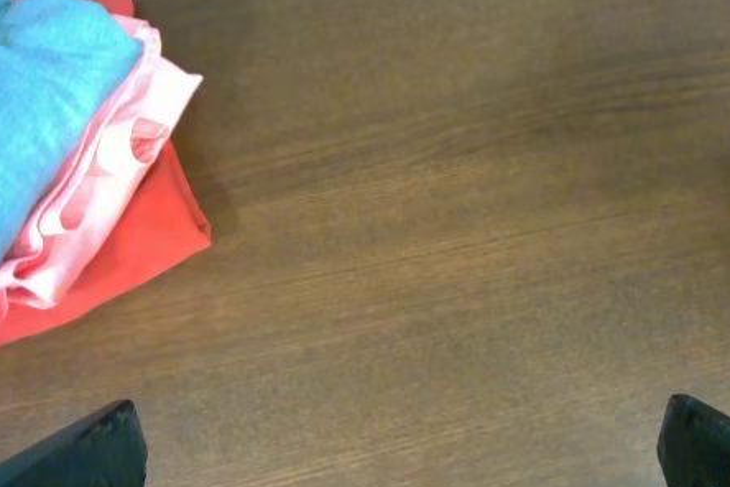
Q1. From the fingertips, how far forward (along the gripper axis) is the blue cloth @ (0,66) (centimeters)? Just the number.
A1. 18.4

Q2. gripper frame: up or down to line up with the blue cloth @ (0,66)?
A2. up

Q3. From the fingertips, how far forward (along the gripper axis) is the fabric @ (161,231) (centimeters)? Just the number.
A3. 20.0

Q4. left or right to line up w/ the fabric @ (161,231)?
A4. left

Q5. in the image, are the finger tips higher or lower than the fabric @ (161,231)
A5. lower

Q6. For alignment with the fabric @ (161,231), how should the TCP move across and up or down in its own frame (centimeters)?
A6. left: 13.7 / down: 5.6

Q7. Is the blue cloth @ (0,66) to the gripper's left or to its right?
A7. left

